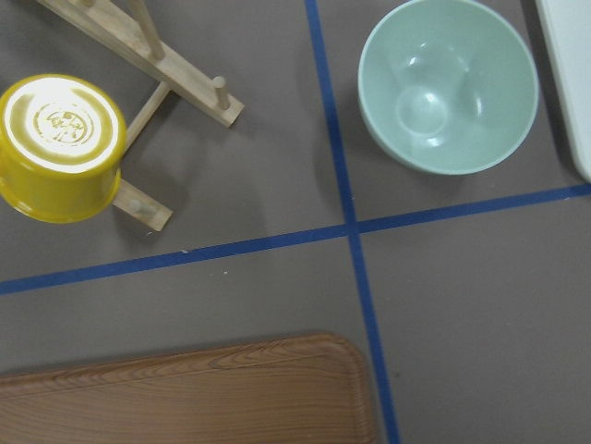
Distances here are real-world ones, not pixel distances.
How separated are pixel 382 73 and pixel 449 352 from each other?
229 millimetres

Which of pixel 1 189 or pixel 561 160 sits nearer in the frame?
pixel 1 189

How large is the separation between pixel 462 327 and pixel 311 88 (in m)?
0.233

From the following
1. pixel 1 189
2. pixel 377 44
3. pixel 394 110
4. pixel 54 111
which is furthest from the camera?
pixel 394 110

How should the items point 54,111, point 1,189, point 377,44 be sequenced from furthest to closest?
point 377,44 > point 1,189 > point 54,111

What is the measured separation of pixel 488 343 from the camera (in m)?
0.352

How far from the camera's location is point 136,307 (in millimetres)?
334

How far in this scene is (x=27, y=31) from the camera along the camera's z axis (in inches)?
13.35

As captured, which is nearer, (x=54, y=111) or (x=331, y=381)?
(x=54, y=111)

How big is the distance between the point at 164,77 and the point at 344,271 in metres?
0.204

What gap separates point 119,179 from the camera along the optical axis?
30.0 centimetres

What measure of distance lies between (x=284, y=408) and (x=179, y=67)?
0.874ft

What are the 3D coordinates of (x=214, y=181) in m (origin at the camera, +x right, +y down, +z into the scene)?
(-0.065, -0.034, 0.345)

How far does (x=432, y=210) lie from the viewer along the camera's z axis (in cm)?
35.6

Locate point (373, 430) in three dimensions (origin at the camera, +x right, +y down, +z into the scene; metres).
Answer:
(0.060, 0.160, 0.331)

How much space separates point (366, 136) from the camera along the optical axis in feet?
1.166

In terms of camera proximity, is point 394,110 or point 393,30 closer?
point 393,30

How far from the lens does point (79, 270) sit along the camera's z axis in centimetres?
33.3

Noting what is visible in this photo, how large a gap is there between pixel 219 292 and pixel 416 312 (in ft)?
0.527

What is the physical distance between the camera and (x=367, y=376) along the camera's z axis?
34.2cm

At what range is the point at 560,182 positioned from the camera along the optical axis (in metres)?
0.364

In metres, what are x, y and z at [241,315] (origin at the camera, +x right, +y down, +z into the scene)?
(-0.043, 0.073, 0.339)

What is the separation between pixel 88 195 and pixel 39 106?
0.055 m
